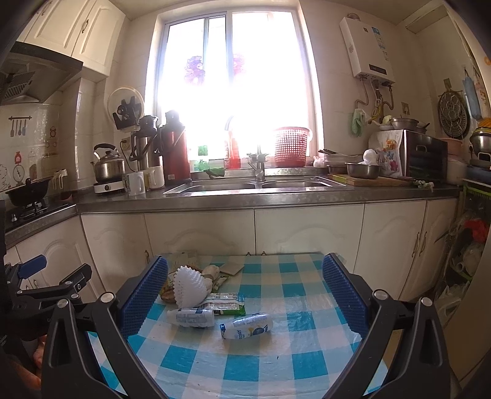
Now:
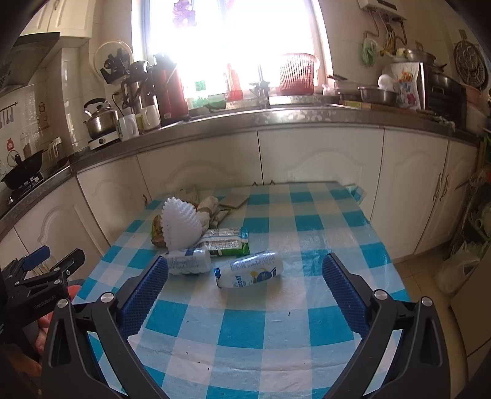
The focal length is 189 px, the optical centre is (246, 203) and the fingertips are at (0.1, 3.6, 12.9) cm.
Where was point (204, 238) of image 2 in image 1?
[208, 299]
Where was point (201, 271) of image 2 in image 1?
[207, 325]
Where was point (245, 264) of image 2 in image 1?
[244, 322]
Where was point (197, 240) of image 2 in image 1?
[202, 300]
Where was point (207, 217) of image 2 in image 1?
[210, 282]
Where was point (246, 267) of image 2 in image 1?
[245, 324]
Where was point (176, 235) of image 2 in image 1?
[187, 296]
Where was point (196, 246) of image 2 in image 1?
[201, 305]
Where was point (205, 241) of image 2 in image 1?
[209, 302]
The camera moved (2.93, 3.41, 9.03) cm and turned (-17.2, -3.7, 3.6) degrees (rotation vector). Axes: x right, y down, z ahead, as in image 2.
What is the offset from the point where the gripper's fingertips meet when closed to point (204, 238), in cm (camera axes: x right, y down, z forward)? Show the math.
In image 1: (208, 299)
Lens distortion: too large to triangulate
Depth by eye ≈ 33.9 cm
Right of the camera ≈ -7.8 cm
Down from the camera ≈ 6.5 cm
From the fingertips = (right, down, depth) - fingertips = (-7.8, 6.5, 33.9) - (0.1, 3.6, 12.9) = (-7.9, 2.9, 21.0) cm
Between the fingers? no
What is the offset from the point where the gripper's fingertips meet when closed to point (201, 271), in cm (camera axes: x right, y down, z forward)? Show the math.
In image 1: (207, 325)
Lens distortion: too large to triangulate
Depth by eye ≈ 27.2 cm
Right of the camera ≈ -7.0 cm
Down from the camera ≈ 10.5 cm
From the fingertips = (right, down, depth) - fingertips = (-7.0, 10.5, 27.2) - (0.1, 3.6, 12.9) = (-7.1, 6.9, 14.3) cm
Between the fingers? no
